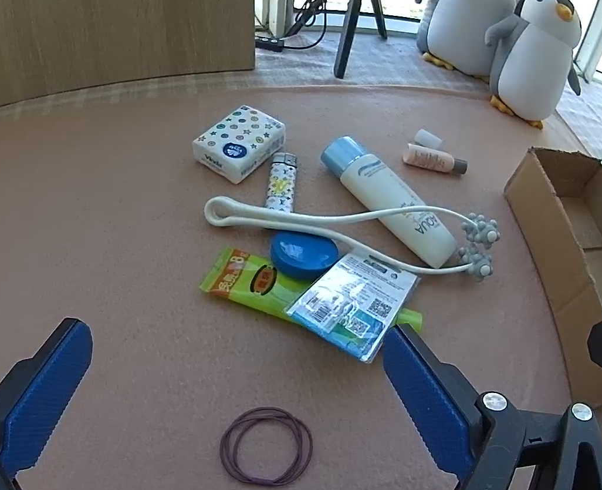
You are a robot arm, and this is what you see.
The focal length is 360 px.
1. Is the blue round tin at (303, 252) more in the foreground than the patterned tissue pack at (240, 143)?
yes
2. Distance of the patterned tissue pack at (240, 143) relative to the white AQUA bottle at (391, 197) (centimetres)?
13.9 cm
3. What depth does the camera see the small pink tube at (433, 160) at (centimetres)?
35.1 cm
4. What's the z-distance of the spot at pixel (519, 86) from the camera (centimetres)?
42.1 cm
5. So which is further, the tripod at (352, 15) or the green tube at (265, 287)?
the tripod
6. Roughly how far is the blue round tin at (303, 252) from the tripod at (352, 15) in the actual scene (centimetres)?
34.5 cm
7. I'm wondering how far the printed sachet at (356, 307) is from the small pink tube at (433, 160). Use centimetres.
20.4 cm
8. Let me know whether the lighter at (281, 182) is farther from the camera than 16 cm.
yes
